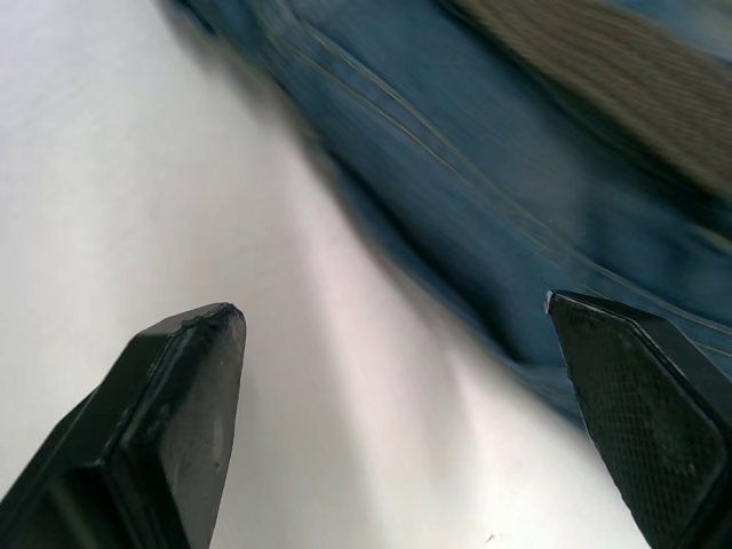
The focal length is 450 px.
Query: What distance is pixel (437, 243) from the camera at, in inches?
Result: Around 5.7 in
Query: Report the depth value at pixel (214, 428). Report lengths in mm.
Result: Around 74 mm
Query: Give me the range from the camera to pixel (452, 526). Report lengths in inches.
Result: Around 5.6 in
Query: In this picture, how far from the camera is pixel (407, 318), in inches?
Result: Around 6.1 in
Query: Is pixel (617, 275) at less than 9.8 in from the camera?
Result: Yes
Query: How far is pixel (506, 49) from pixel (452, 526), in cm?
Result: Around 15.3 cm
